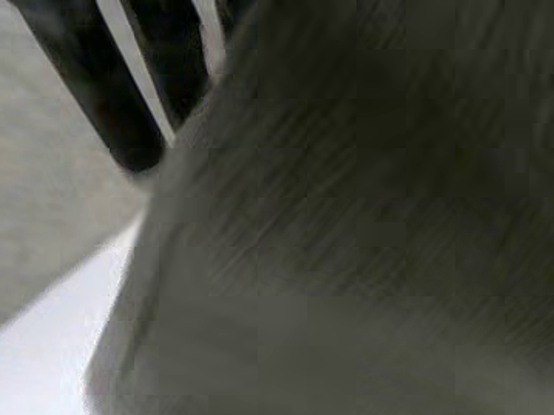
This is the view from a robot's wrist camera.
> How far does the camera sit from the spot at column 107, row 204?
21.5 inches
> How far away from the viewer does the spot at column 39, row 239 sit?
20.8 inches
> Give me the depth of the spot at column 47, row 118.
20.5 inches
